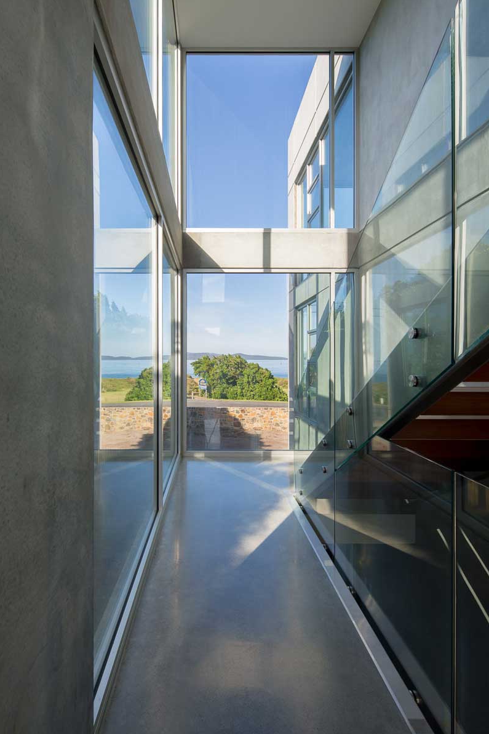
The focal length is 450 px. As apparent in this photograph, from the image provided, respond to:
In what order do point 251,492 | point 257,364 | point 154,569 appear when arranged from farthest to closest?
point 257,364, point 251,492, point 154,569

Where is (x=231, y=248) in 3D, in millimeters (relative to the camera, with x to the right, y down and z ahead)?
(-174, -1587, 6089)

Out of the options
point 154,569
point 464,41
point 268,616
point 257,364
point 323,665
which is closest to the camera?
point 464,41

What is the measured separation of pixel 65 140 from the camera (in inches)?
45.5

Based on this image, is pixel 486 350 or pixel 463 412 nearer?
pixel 486 350

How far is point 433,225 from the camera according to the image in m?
1.81

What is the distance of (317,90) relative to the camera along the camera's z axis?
250 inches

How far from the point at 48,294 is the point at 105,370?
951 millimetres

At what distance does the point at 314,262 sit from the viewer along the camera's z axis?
607 cm

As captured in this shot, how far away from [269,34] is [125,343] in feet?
18.1

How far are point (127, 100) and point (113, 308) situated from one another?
1.00 meters

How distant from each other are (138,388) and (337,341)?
57.2 inches

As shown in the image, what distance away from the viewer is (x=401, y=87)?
15.6ft

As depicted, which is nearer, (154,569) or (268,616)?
(268,616)

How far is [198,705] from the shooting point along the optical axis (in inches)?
67.1

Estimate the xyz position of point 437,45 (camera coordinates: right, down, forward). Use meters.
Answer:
(1.69, -2.82, 4.00)

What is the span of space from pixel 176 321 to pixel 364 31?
443 centimetres

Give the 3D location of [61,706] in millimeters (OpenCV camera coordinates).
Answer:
(-454, 839, 1125)

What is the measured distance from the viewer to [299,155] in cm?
637

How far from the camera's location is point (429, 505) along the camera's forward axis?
1.61m

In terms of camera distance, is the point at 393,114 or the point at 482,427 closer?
the point at 482,427

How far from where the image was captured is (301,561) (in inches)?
117

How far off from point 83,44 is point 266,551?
9.53 feet
